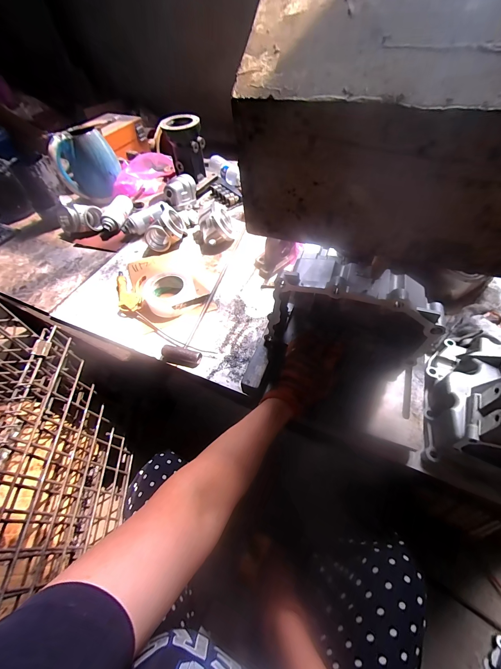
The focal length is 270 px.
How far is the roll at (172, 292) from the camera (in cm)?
67.0
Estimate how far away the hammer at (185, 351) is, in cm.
66.0
